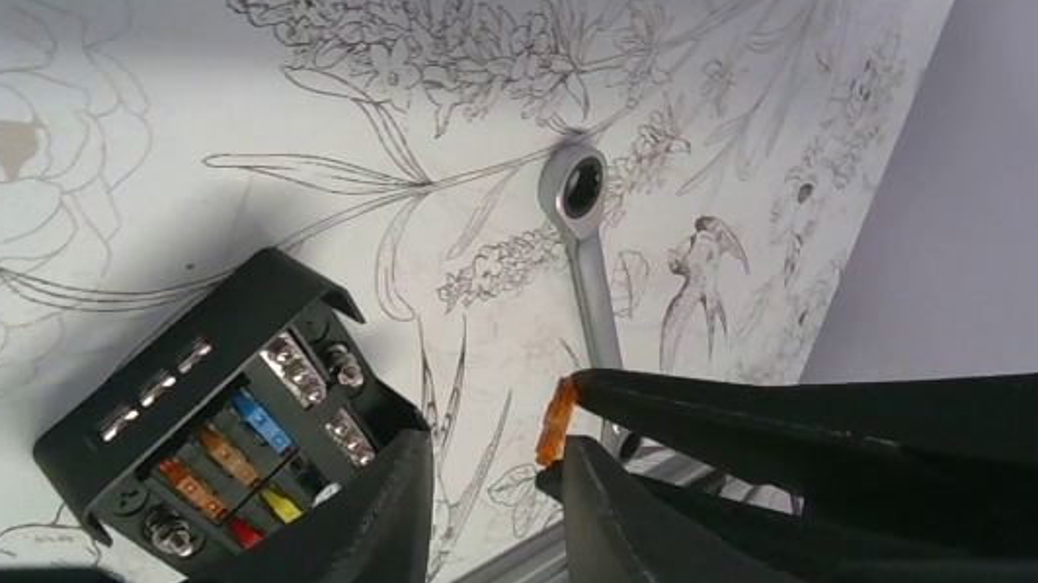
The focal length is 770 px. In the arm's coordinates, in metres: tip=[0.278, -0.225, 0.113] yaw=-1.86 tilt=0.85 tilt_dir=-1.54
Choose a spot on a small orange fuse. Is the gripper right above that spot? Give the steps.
Small orange fuse: pixel (562, 406)
Where the gripper would land: (194, 262)
Offset right in the picture ~ 0.026 m
Offset up in the picture ~ -0.004 m
Picture right, in the arm's axes = (cos(yaw), sin(yaw)) = (cos(-1.86), sin(-1.86)) = (-0.285, -0.958)
Picture up, in the arm's axes = (-sin(yaw), cos(yaw)) = (0.958, -0.285)
Move = offset right * picture right + offset up * picture up = 0.026 * (-0.285, -0.958) + (-0.004) * (0.958, -0.285) = (-0.011, -0.024) m
Target = tip + move = (0.278, -0.225) + (-0.011, -0.024) = (0.267, -0.249) m
Length of the move = sqrt((-0.011)**2 + (-0.024)**2) = 0.026 m
Lined up (within 0.02 m)? 0.026 >= 0.02, so no
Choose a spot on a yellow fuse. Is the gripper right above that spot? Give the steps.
Yellow fuse: pixel (276, 500)
Where the gripper would land: (194, 262)
Offset right in the picture ~ -0.006 m (measured parallel to the ground, though from here the point appears right of the landing spot)
Offset up in the picture ~ -0.070 m
Picture right, in the arm's axes = (cos(yaw), sin(yaw)) = (cos(-1.86), sin(-1.86)) = (-0.285, -0.958)
Picture up, in the arm's axes = (-sin(yaw), cos(yaw)) = (0.958, -0.285)
Move = offset right * picture right + offset up * picture up = -0.006 * (-0.285, -0.958) + (-0.070) * (0.958, -0.285) = (-0.065, 0.026) m
Target = tip + move = (0.278, -0.225) + (-0.065, 0.026) = (0.213, -0.199) m
Length of the move = sqrt((-0.065)**2 + 0.026**2) = 0.070 m
Lined up (within 0.02 m)? 0.070 >= 0.02, so no
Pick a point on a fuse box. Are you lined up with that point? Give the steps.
Fuse box: pixel (233, 429)
Where the gripper would land: (194, 262)
Offset right in the picture ~ -0.011 m (measured parallel to the ground, though from here the point appears right of the landing spot)
Offset up in the picture ~ -0.039 m
Picture right, in the arm's axes = (cos(yaw), sin(yaw)) = (cos(-1.86), sin(-1.86)) = (-0.285, -0.958)
Picture up, in the arm's axes = (-sin(yaw), cos(yaw)) = (0.958, -0.285)
Move = offset right * picture right + offset up * picture up = -0.011 * (-0.285, -0.958) + (-0.039) * (0.958, -0.285) = (-0.034, 0.022) m
Target = tip + move = (0.278, -0.225) + (-0.034, 0.022) = (0.244, -0.203) m
Length of the move = sqrt((-0.034)**2 + 0.022**2) = 0.040 m
Lined up (within 0.02 m)? 0.040 >= 0.02, so no
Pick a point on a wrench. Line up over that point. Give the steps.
Wrench: pixel (574, 172)
Where the gripper would land: (194, 262)
Offset right in the picture ~ 0.154 m
Offset up in the picture ~ -0.019 m (measured parallel to the ground, though from here the point appears above the landing spot)
Picture right, in the arm's axes = (cos(yaw), sin(yaw)) = (cos(-1.86), sin(-1.86)) = (-0.285, -0.958)
Picture up, in the arm's axes = (-sin(yaw), cos(yaw)) = (0.958, -0.285)
Move = offset right * picture right + offset up * picture up = 0.154 * (-0.285, -0.958) + (-0.019) * (0.958, -0.285) = (-0.062, -0.142) m
Target = tip + move = (0.278, -0.225) + (-0.062, -0.142) = (0.216, -0.367) m
Length of the move = sqrt((-0.062)**2 + (-0.142)**2) = 0.155 m
Lined up before moving (within 0.02 m)? 0.155 >= 0.02, so no
